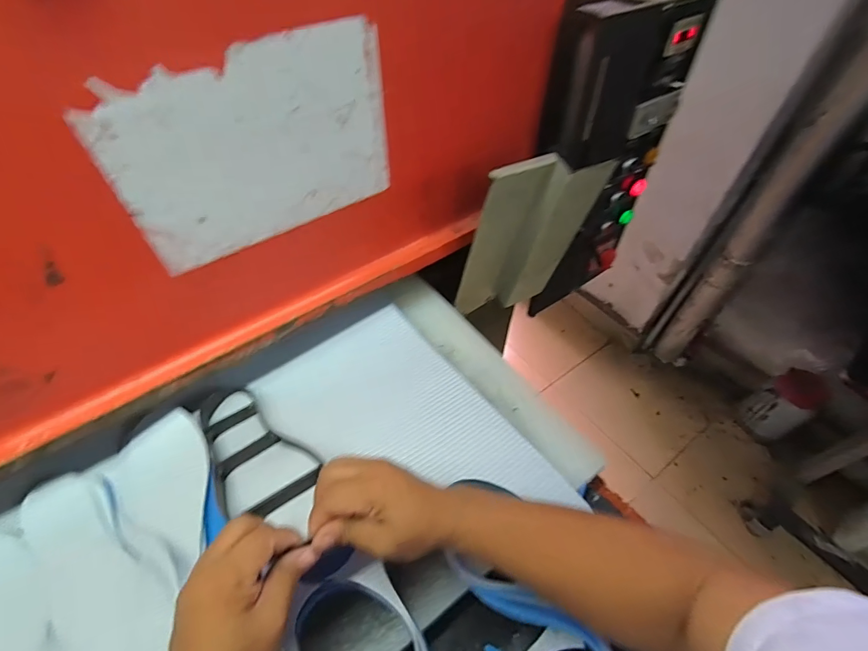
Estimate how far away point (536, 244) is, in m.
0.601
